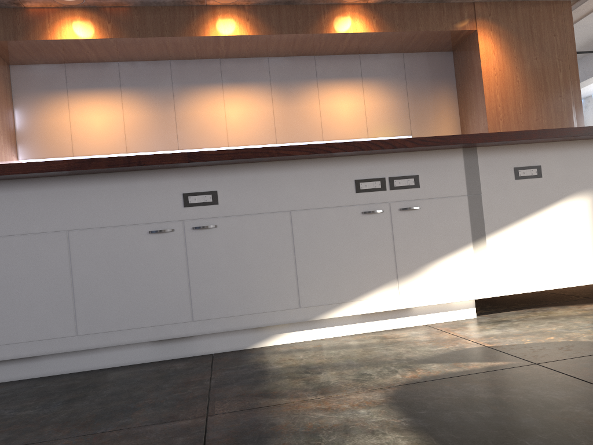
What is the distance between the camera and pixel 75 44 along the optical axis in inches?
177

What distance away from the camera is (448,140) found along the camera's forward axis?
2.58 metres

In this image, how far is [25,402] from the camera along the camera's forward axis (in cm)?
193

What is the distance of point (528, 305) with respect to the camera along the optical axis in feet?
9.90

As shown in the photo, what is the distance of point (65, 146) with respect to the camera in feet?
15.9

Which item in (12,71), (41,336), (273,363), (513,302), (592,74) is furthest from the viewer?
(592,74)

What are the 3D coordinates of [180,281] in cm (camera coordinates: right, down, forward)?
(-65, 23, 244)

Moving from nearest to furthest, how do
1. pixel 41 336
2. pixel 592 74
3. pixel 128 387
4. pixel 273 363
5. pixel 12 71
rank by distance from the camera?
pixel 128 387
pixel 273 363
pixel 41 336
pixel 12 71
pixel 592 74

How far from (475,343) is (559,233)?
41.0 inches

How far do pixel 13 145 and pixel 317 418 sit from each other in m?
4.50

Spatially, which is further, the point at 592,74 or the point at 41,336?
the point at 592,74

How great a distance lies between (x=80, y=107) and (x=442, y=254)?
153 inches

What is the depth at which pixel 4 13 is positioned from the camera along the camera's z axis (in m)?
4.30

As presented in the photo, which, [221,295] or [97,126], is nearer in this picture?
[221,295]

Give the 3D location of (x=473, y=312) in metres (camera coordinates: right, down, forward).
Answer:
(0.84, 0.42, 2.76)

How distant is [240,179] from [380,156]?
2.39 feet

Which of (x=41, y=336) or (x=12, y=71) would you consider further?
(x=12, y=71)

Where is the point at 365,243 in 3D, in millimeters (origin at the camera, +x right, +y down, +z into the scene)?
(241, 48, 2607)

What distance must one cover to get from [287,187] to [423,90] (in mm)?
3520

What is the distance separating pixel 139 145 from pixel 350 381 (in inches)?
156

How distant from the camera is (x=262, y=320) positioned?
2501mm

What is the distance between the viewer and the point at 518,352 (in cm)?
194

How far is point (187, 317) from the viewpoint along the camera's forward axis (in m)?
2.43
